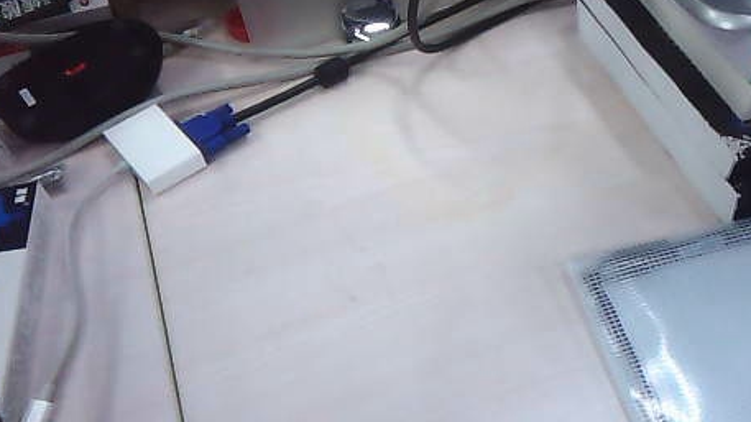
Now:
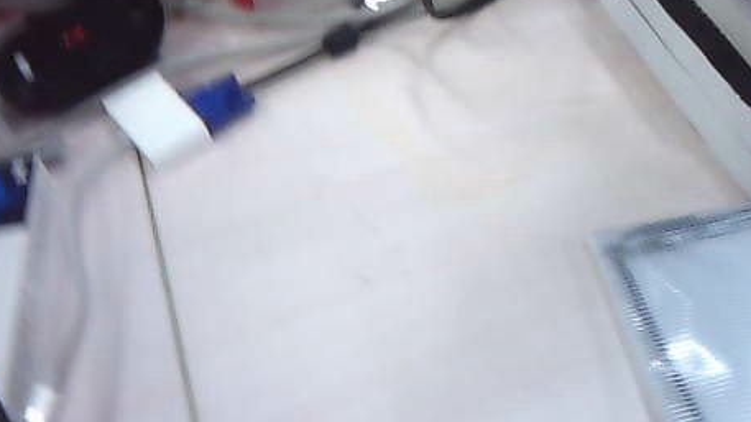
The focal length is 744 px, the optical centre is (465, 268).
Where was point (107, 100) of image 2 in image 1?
[107, 129]
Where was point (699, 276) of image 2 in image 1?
[672, 293]
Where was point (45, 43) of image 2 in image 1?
[48, 76]
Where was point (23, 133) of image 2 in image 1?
[26, 160]
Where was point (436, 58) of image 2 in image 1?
[423, 88]
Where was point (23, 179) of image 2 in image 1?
[25, 204]
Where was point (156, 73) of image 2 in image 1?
[154, 103]
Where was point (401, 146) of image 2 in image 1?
[389, 171]
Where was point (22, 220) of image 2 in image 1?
[22, 242]
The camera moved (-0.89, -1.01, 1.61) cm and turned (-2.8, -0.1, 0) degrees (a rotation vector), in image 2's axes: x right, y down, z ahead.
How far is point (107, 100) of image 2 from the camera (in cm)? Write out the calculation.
Match in image 1: (107, 129)
Lens distortion: small
Corrected for the turn = (107, 129) rotated by (2.8, 0.1, 0) degrees = (105, 91)
Disparity in y = 91 - 100 = -9 px, too small to triangulate
Estimated depth ≈ 46.3 cm
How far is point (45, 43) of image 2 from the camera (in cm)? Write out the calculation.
Match in image 1: (48, 76)
Lens distortion: small
Corrected for the turn = (48, 76) rotated by (2.8, 0.1, 0) degrees = (44, 37)
Disparity in y = 37 - 43 = -6 px, too small to triangulate
Estimated depth ≈ 46.1 cm
